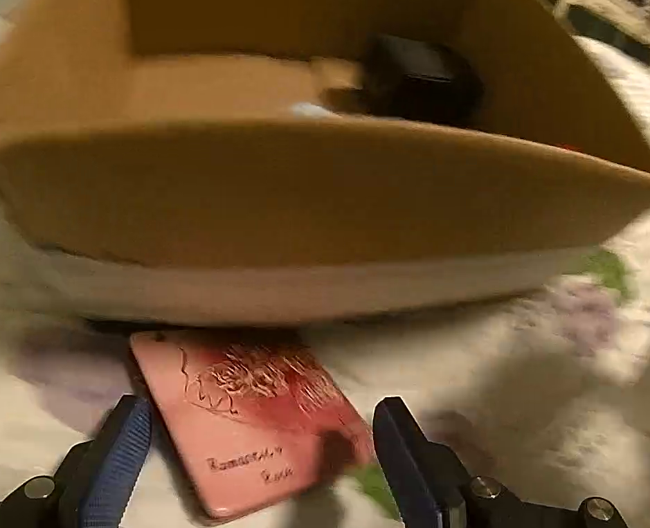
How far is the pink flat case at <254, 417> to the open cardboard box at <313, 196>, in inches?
2.6 inches
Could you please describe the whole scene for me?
An open cardboard box with a brown inside sits on a pale cloth patterned with purple and green flowers, and a dark object is inside it. In front of the box, partly hidden by it, lies a flat pink item with a raised design and some writing on it. The two dark fingers of a gripper reach in from the bottom of the view, on either side of the pink item.
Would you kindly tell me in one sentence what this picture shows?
The picture shows a gripper positioned over a flat pink item lying on a floral cloth in front of an open cardboard box.
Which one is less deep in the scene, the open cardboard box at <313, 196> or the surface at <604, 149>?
the open cardboard box at <313, 196>
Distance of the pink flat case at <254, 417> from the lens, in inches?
4.4 inches
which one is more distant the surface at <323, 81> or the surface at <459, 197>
the surface at <323, 81>
